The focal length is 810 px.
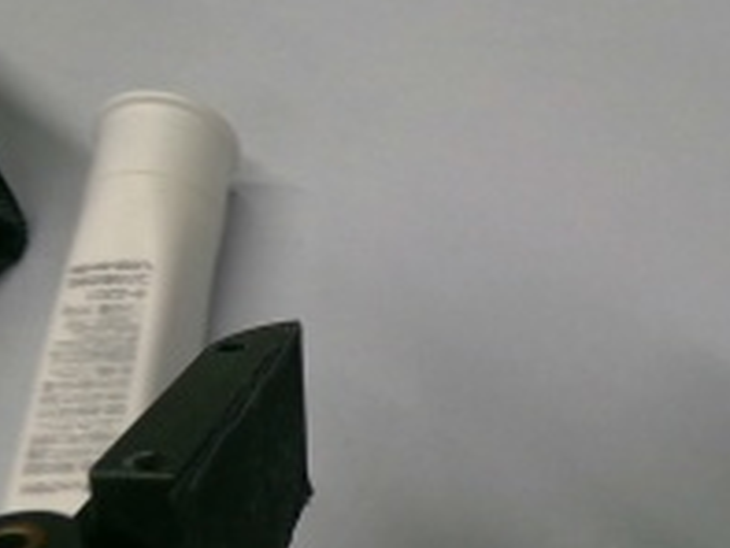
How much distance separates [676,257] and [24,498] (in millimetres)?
113

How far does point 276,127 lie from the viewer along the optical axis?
0.18 metres

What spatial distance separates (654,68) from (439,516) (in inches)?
4.36

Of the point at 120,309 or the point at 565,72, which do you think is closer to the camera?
the point at 120,309

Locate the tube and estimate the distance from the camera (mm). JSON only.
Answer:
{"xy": [124, 301], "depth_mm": 130}

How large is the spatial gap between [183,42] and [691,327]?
0.449ft

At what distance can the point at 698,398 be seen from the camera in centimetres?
12.8

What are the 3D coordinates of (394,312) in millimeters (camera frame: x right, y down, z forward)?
(6, 7, 148)

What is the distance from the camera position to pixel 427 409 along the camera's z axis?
5.34 inches

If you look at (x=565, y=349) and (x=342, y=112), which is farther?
(x=342, y=112)

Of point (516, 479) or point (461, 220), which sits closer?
point (516, 479)

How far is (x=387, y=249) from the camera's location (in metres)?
0.16

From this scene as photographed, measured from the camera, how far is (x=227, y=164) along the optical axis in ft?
0.52

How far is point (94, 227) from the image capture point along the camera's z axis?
5.50 inches

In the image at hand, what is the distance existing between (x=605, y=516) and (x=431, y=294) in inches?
2.01

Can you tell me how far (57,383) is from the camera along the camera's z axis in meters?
0.12

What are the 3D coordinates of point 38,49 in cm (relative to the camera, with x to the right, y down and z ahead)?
(-7.8, -5.4, 21.0)

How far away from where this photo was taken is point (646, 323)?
5.42 inches
